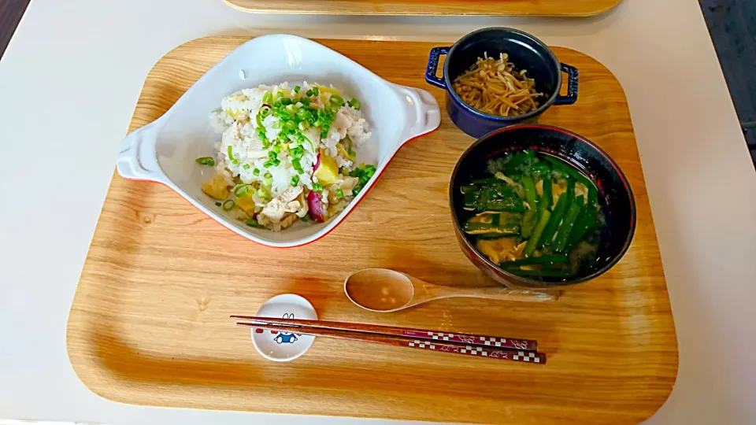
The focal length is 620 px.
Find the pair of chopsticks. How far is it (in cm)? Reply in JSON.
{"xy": [405, 337], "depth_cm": 41.5}
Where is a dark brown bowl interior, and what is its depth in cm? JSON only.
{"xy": [575, 157], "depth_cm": 44.5}
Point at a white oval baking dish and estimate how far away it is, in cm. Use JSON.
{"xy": [272, 67], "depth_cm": 51.0}
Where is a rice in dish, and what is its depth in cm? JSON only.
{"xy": [287, 154], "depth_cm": 46.2}
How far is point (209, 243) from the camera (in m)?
0.46
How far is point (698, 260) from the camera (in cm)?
46.2
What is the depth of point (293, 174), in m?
0.46
